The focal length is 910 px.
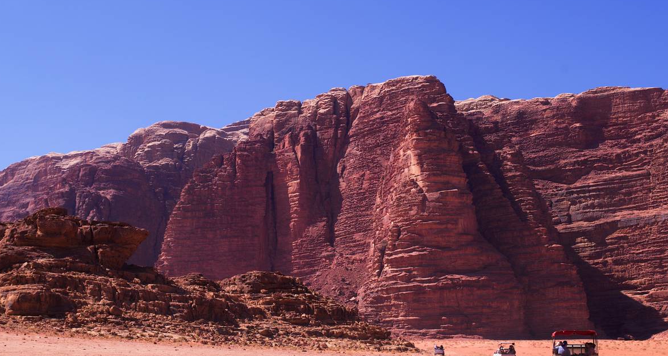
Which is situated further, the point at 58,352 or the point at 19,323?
the point at 19,323

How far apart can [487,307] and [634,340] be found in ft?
40.7

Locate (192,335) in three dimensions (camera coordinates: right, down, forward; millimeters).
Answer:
(-5710, 6339, 36672)

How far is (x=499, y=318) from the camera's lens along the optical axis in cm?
7930

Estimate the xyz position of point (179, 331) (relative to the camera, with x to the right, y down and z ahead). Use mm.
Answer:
(-6240, 6205, 36824)

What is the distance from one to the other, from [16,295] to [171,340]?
6.06m

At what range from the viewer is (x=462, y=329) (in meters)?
78.6

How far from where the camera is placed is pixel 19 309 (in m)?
34.0

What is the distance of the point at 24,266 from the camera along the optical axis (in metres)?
36.9

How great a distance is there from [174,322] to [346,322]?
15793 mm

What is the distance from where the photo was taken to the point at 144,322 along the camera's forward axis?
1434 inches

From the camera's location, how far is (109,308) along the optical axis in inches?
1422

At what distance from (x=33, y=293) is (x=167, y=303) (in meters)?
6.82

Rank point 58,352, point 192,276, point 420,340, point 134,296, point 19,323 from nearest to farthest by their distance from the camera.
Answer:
1. point 58,352
2. point 19,323
3. point 134,296
4. point 192,276
5. point 420,340

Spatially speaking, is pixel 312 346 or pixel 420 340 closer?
pixel 312 346

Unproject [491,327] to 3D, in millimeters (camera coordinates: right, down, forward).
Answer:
(13599, 12987, 79050)

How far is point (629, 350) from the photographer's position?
64071 mm

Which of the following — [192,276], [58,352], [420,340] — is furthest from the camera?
[420,340]

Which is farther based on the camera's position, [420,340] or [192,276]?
[420,340]

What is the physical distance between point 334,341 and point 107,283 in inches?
479

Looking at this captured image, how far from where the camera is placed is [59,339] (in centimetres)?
3092

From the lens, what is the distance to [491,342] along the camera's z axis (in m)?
73.7

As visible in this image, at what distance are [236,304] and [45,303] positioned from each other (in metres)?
12.0
